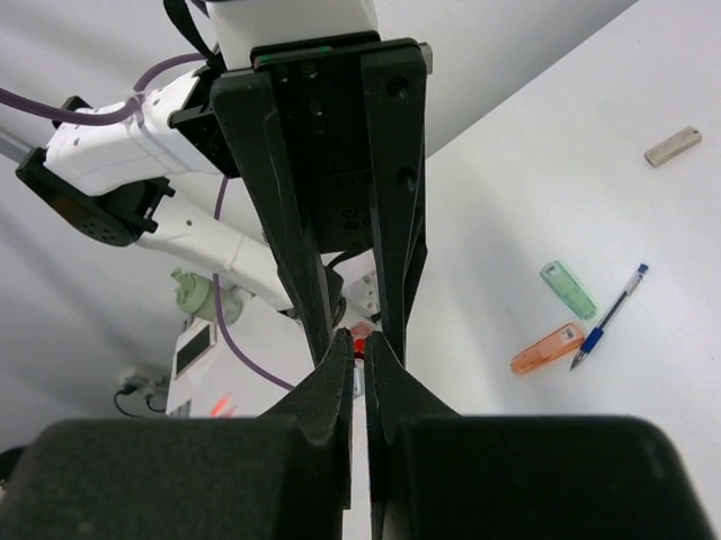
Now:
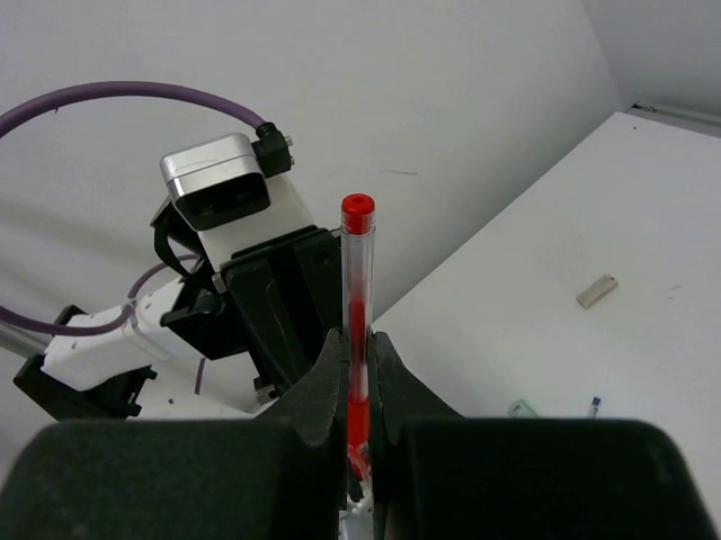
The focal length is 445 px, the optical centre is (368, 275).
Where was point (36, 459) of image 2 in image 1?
on the gripper
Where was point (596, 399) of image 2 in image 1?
[643, 267]
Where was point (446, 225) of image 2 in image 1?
[501, 70]
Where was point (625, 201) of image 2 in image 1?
out of view
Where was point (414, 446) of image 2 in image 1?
on the gripper
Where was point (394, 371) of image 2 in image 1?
on the gripper
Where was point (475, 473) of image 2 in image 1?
on the gripper
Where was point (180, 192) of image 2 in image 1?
moved
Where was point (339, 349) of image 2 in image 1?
on the gripper
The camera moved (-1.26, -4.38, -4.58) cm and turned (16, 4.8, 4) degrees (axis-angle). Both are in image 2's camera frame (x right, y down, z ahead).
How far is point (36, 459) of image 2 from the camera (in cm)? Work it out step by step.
Same point in image 1: it moves with the camera, so can't triangulate
Depth by eye ≈ 3.2 cm
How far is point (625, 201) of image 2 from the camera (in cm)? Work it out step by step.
Same point in image 1: out of view, so can't triangulate
Depth by eye ≈ 67.1 cm
